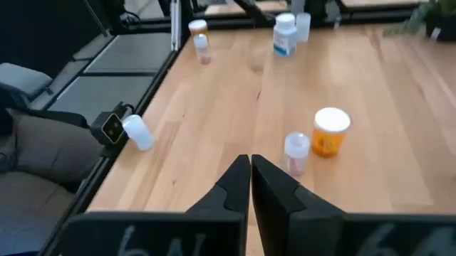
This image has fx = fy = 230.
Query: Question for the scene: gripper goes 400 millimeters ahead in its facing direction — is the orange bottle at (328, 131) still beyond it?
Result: No
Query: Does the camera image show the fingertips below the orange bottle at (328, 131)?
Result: Yes.
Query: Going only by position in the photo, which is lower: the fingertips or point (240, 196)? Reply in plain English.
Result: Point (240, 196) is lower in the photo.
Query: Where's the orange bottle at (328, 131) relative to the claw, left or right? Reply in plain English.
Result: Right, that's it.
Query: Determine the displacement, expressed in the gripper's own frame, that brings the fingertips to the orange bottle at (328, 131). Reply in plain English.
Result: Move 123 millimeters right, 58 millimeters down and 186 millimeters forward.
